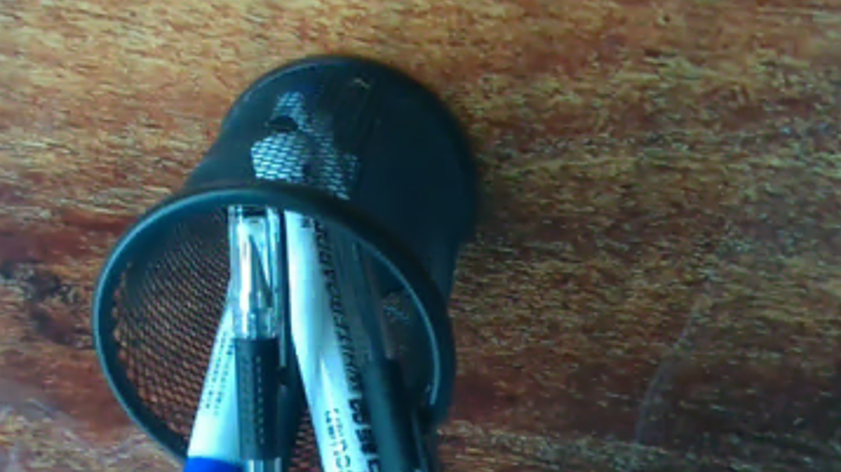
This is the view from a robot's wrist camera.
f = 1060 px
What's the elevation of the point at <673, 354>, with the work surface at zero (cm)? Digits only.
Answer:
0.0
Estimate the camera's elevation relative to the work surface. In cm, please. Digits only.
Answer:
30.0
